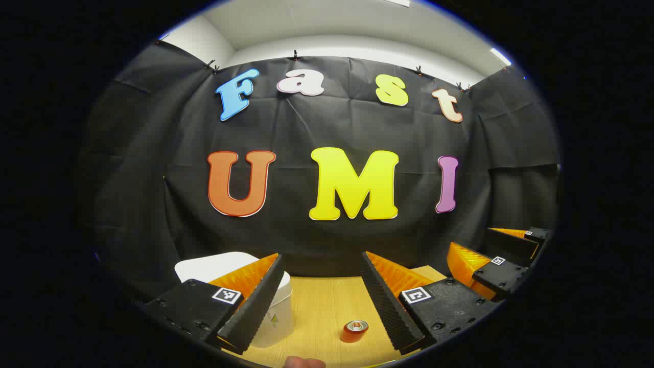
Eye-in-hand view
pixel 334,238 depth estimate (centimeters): 58.8
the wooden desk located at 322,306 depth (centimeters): 43.5
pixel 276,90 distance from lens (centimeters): 62.7
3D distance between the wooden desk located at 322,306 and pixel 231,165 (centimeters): 70.6
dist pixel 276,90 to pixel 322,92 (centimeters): 22.1
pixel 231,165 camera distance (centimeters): 58.3
